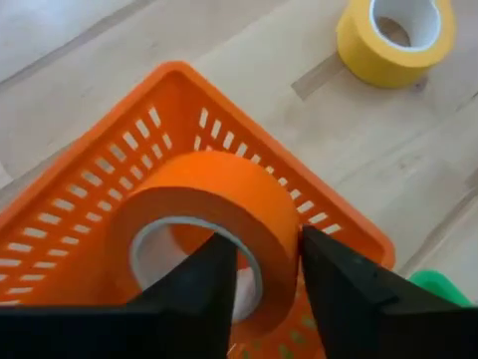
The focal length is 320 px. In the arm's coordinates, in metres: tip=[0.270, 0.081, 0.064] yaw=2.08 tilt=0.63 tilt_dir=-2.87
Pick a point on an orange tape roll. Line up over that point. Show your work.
Orange tape roll: pixel (218, 189)
Going straight down, the gripper lands at: (270, 240)
Error right in the picture ~ -0.020 m
Error up in the picture ~ 0.011 m
Picture right, in the arm's axes = (cos(yaw), sin(yaw)) = (cos(2.08), sin(2.08)) = (-0.487, 0.873)
Picture up, in the arm's axes = (-sin(yaw), cos(yaw)) = (-0.873, -0.487)
Move = error right * picture right + error up * picture up = -0.020 * (-0.487, 0.873) + 0.011 * (-0.873, -0.487) = (0.000, -0.023) m
New position = tip + move = (0.270, 0.081) + (0.000, -0.023) = (0.270, 0.058) m
Length of the move = sqrt(0.000**2 + (-0.023)**2) = 0.023 m
Lined up before moving (within 0.02 m)? 0.023 >= 0.02, so no
